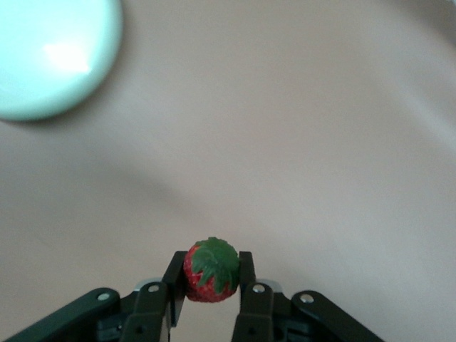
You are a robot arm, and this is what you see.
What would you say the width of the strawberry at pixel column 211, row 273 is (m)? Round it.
Best guess: 0.03m.
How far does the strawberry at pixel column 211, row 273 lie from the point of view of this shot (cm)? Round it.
It's about 13cm away.
